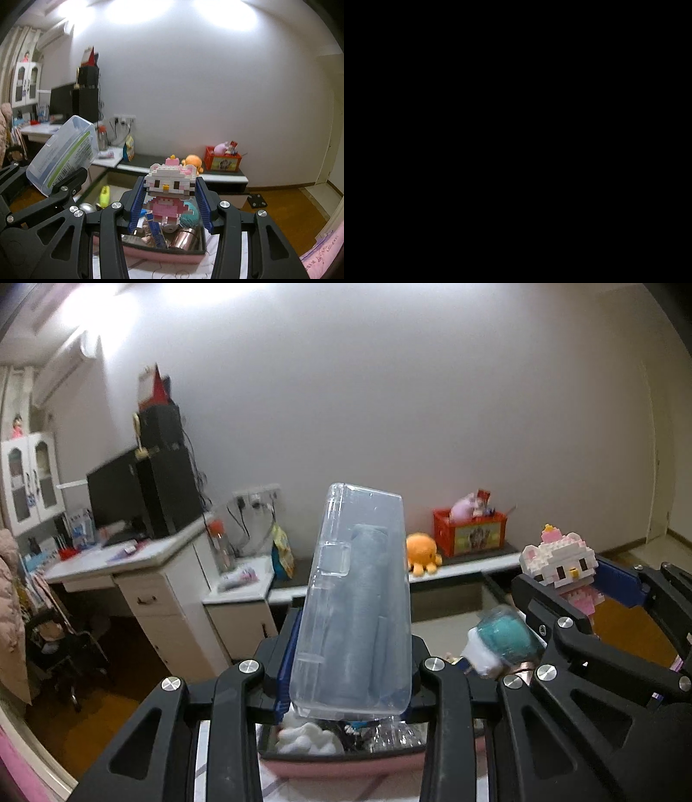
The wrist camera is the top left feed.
Input: So how far is the pink-walled tray at pixel [163, 256] from the point at [68, 95]?
a. 78 cm
b. 39 cm
c. 155 cm
Output: c. 155 cm
Input: How much farther off is the yellow toy at pixel [104, 194] than the pink-walled tray at pixel [163, 256]?
a. 12 cm
b. 6 cm
Output: a. 12 cm
Input: Depth to the point at [174, 189], please.
a. 15 cm
b. 10 cm
c. 6 cm
d. 24 cm
Output: b. 10 cm
Input: The copper cylinder at pixel [185, 236]: less than 37 cm from camera?
a. No
b. Yes
Output: b. Yes
Input: Find the distance between the point at [68, 95] and the camera.
a. 170 cm
b. 62 cm
c. 280 cm
d. 103 cm
Output: d. 103 cm
Input: how far away is the point at [240, 178] from the camera in this shot
a. 160 cm
b. 103 cm
c. 66 cm
Output: b. 103 cm
Input: The yellow toy at pixel [104, 194] is how far from the copper cylinder at pixel [185, 236]?
a. 9 cm
b. 22 cm
c. 14 cm
Output: b. 22 cm
